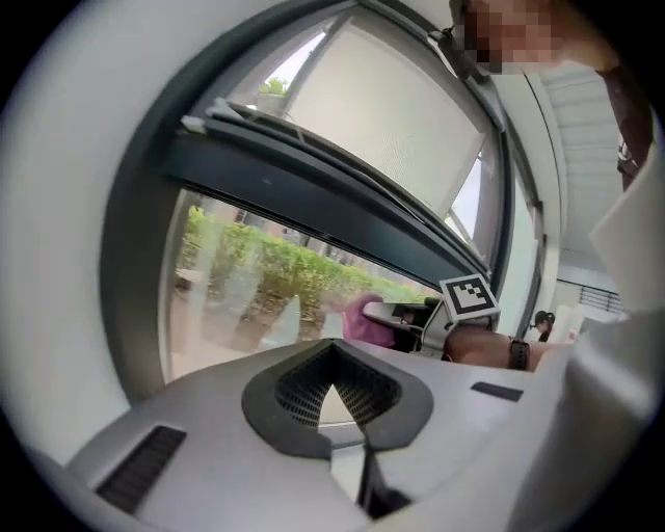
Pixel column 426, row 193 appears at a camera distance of sixty centimetres.
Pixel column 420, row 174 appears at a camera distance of fifty-six centimetres.
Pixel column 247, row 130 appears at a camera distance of fifteen centimetres.
